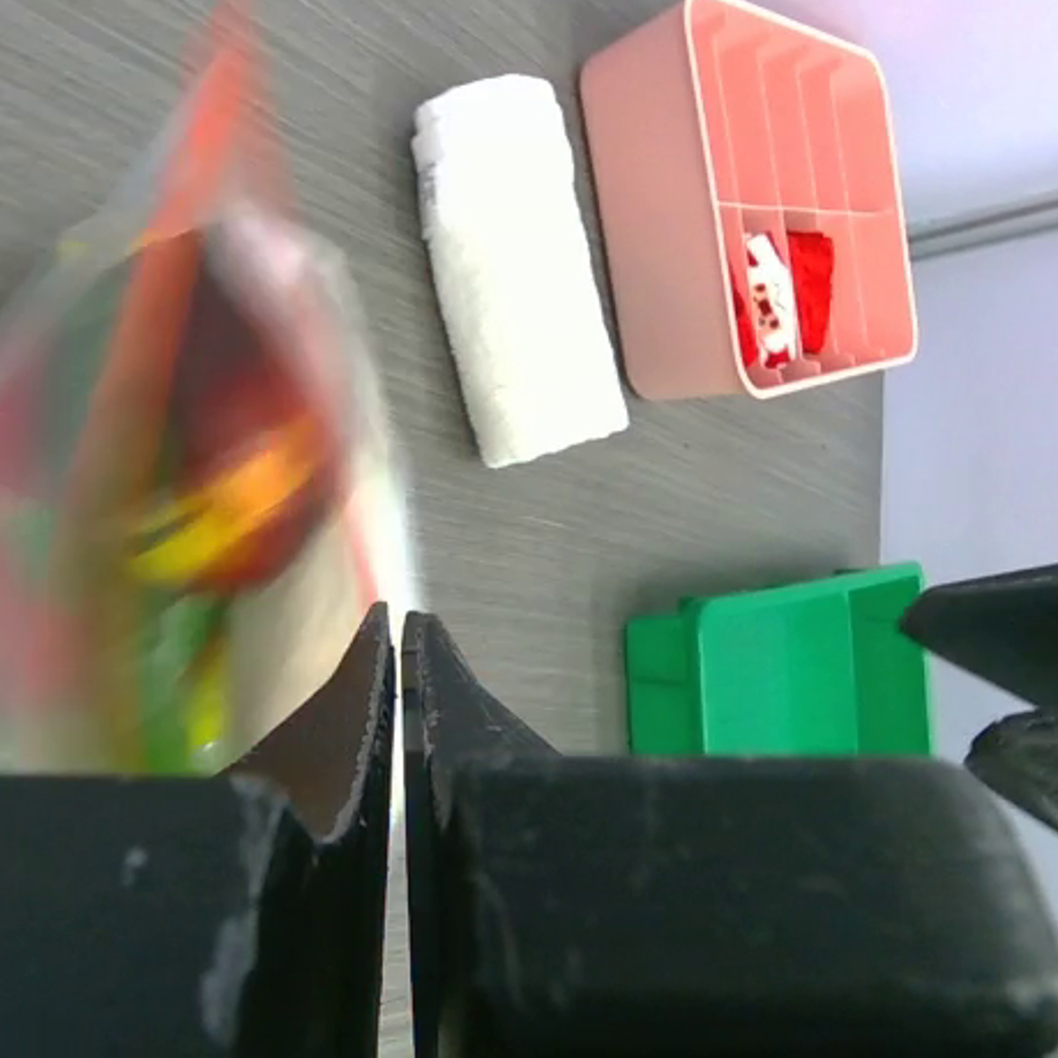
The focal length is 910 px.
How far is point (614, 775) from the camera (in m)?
0.034
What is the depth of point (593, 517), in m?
0.550
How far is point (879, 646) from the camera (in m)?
0.784
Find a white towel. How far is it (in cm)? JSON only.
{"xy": [494, 153], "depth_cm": 42.9}
